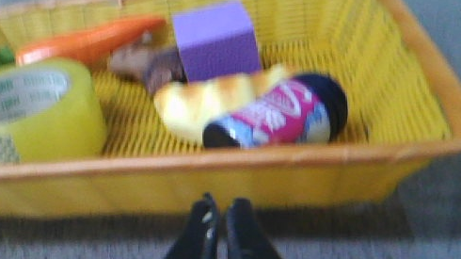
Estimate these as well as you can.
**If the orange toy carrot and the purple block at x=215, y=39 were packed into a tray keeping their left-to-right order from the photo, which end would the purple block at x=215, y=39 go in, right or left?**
Right.

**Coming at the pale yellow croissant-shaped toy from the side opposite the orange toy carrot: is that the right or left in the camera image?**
Right.

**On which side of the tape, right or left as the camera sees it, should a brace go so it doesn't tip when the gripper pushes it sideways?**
Left.

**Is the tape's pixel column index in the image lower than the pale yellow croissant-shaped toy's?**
Yes.

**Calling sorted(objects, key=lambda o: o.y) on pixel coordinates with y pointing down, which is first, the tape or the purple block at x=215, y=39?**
The purple block.

